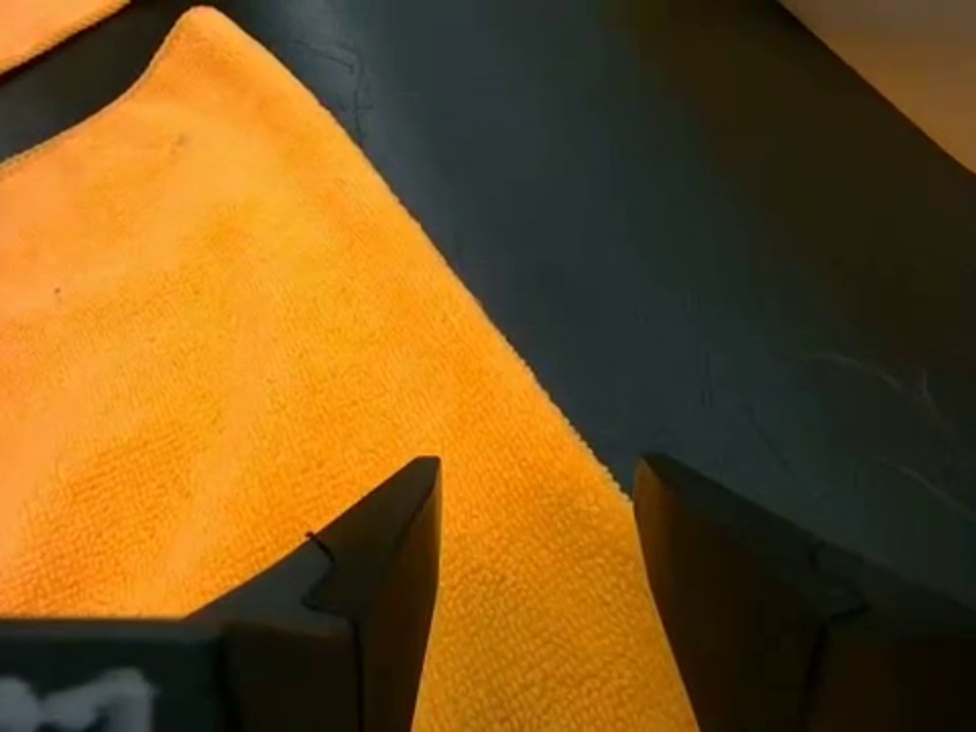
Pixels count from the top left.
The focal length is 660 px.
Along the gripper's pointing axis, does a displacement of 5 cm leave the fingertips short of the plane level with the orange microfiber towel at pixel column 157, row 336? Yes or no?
yes
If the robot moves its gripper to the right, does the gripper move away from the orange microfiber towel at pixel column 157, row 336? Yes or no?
yes
